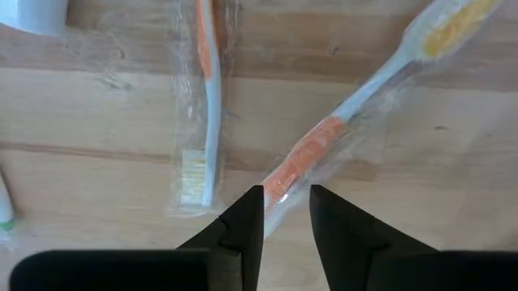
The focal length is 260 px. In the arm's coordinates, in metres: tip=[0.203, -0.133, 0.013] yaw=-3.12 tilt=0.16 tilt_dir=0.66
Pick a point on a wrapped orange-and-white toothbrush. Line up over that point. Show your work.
Wrapped orange-and-white toothbrush: at (356, 105)
Going straight down, the gripper lands at: (287, 168)
Gap right in the image ≈ 0.028 m
Gap up in the image ≈ 0.032 m
Image right, in the arm's axes = (cos(yaw), sin(yaw)) = (cos(-3.12), sin(-3.12)) = (-1.000, -0.022)
Image up, in the arm's axes = (-sin(yaw), cos(yaw)) = (0.022, -1.000)
Move = gap right × image right + gap up × image up = 0.028 × (-1.000, -0.022) + 0.032 × (0.022, -1.000) = (-0.027, -0.033) m
Target = tip + move = (0.203, -0.133) + (-0.027, -0.033) = (0.176, -0.166) m
Distance to move = √((-0.027)² + (-0.033)²) = 0.043 m
Already lined up (within 0.02 m)? 0.043 ≥ 0.02, so no
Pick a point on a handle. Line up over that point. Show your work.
Handle: at (303, 158)
Going straight down, the gripper lands at: (287, 168)
Gap right in the image ≈ 0.007 m
Gap up in the image ≈ 0.005 m
Image right, in the arm's axes = (cos(yaw), sin(yaw)) = (cos(-3.12), sin(-3.12)) = (-1.000, -0.022)
Image up, in the arm's axes = (-sin(yaw), cos(yaw)) = (0.022, -1.000)
Move = gap right × image right + gap up × image up = 0.007 × (-1.000, -0.022) + 0.005 × (0.022, -1.000) = (-0.007, -0.005) m
Target = tip + move = (0.203, -0.133) + (-0.007, -0.005) = (0.196, -0.138) m
Distance to move = √((-0.007)² + (-0.005)²) = 0.009 m
Already lined up (within 0.02 m)? 0.009 < 0.02, so yes
